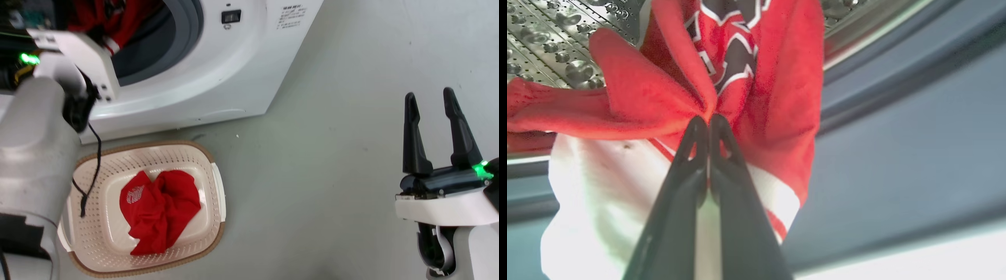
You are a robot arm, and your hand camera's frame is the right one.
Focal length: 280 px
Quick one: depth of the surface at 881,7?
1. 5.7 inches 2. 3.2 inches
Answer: 1. 5.7 inches
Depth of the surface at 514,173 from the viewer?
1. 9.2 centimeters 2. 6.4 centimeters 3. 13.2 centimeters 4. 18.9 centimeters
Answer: 3. 13.2 centimeters
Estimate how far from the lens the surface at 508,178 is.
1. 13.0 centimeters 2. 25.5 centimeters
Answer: 1. 13.0 centimeters
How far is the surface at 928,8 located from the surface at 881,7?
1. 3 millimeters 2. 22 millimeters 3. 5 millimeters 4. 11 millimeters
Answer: 2. 22 millimeters
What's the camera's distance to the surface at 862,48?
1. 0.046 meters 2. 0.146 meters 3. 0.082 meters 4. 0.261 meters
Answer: 2. 0.146 meters
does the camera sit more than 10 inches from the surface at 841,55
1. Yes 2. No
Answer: 2. No
